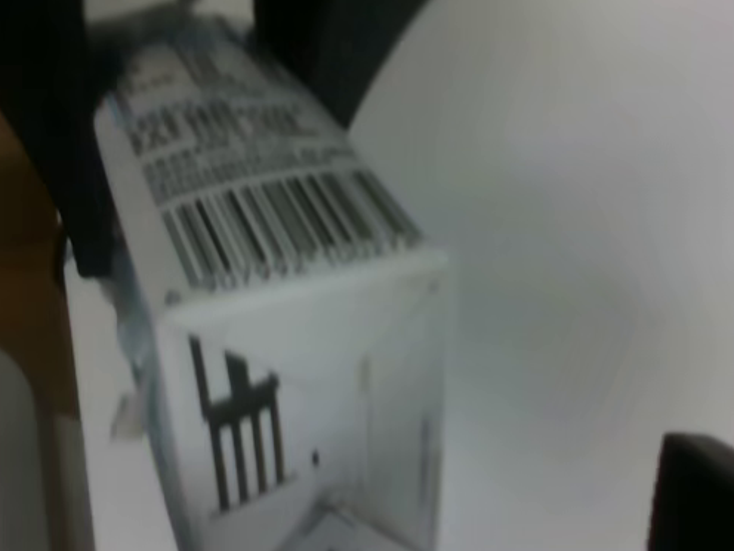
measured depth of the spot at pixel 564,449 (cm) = 36.5
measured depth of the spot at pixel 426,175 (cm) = 42.1
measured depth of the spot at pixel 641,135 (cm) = 42.7
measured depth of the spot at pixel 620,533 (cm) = 35.2
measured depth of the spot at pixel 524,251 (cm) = 40.3
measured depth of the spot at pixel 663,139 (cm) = 42.6
